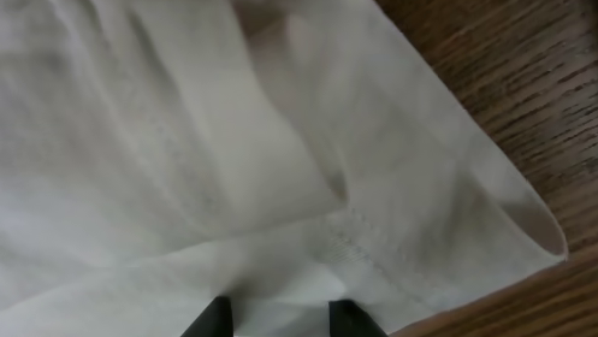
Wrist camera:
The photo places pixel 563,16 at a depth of 7 cm.
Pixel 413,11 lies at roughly 7 cm from the camera.
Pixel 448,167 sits 8 cm from the camera.
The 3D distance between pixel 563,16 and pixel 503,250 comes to 5 cm.
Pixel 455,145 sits 8 cm from the camera.
